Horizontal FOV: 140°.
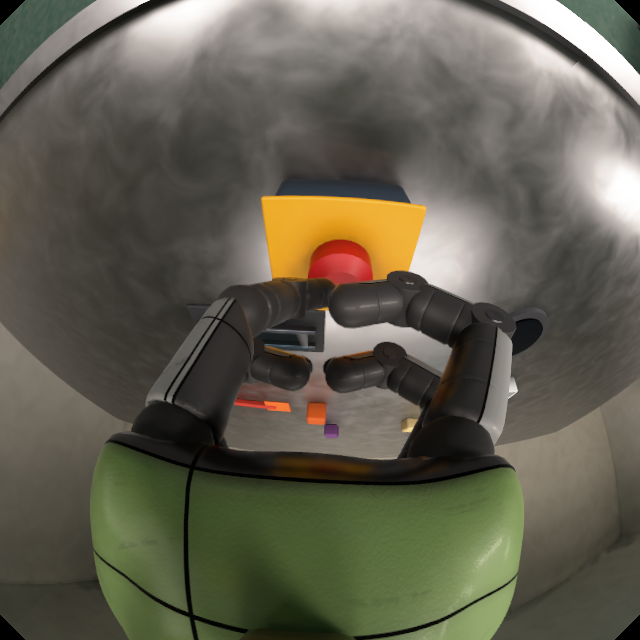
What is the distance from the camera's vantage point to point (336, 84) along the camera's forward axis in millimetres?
126

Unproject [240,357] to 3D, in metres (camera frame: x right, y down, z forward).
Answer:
(-0.020, 0.010, 0.064)

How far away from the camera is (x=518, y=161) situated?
5.72 inches

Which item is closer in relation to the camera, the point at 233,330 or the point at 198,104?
the point at 233,330

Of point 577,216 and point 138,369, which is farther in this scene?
point 138,369

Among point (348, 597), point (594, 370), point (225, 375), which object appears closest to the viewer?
point (348, 597)

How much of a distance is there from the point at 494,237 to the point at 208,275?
0.995ft

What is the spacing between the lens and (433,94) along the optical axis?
0.12m

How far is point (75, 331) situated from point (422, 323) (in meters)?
0.66

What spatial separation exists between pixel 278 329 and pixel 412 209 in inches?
8.41

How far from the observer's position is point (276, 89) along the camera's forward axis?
129 mm

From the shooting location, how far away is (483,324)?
0.07 metres

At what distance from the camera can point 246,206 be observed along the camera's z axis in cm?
20.6

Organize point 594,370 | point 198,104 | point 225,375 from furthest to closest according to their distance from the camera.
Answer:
point 594,370 > point 198,104 > point 225,375

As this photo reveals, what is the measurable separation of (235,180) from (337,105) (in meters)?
0.10

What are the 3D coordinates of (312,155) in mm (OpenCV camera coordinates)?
(-6, -123, 170)

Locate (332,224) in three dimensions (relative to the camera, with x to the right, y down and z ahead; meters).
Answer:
(0.008, -0.063, 0.166)

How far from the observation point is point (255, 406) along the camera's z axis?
55.1cm

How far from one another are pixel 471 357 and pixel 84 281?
458mm

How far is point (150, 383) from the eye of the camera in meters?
0.56

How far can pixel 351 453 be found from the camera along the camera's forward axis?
3.335 feet

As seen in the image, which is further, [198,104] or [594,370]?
[594,370]

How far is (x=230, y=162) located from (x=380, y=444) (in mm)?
946
